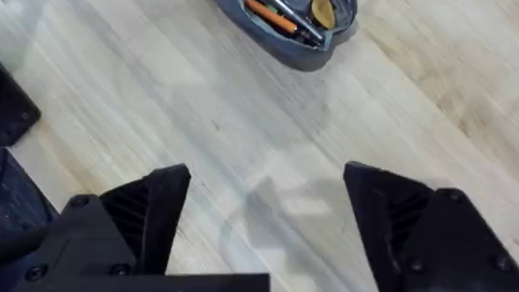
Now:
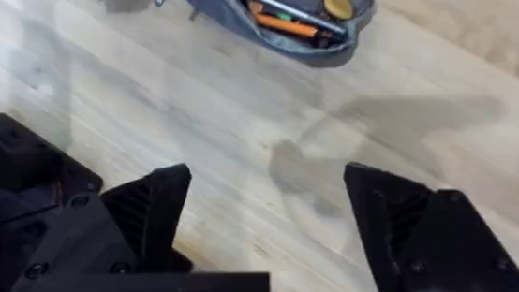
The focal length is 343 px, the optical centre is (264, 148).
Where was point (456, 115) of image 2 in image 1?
[400, 147]
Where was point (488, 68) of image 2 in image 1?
[437, 113]
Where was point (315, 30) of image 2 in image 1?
[295, 27]
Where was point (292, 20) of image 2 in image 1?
[278, 12]
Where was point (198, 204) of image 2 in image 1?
[132, 166]
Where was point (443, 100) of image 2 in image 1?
[392, 130]
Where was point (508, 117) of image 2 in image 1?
[444, 162]
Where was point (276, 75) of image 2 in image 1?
[249, 63]
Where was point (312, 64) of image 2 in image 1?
[284, 62]
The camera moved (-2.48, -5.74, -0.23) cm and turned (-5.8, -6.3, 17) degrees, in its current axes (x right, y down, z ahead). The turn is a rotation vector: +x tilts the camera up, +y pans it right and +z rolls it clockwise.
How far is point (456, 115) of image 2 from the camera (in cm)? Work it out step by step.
In image 1: (400, 147)
Lens distortion: small
Without the rotation = (400, 147) rotated by (5.8, 6.3, -17) degrees = (435, 63)
Shift in y = 63 - 115 = -52 px
Pixels from centre = 63 - 148 = -85 px
Depth = (focal length * move down - pixels from centre * move ahead) / shift = (343 * (-5.74) - (-85) * (-0.23)) / (-52) = (-1968.82 - 19.55) / (-52) = -1988.37 / (-52) = 38.2 cm
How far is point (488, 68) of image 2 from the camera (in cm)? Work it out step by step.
In image 1: (437, 113)
Lens distortion: small
Without the rotation = (437, 113) rotated by (5.8, 6.3, -17) degrees = (466, 15)
Shift in y = 15 - 68 = -53 px
Pixels from centre = 15 - 148 = -133 px
Depth = (focal length * move down - pixels from centre * move ahead) / shift = (343 * (-5.74) - (-133) * (-0.23)) / (-53) = (-1968.82 - 30.59) / (-53) = -1999.41 / (-53) = 37.7 cm
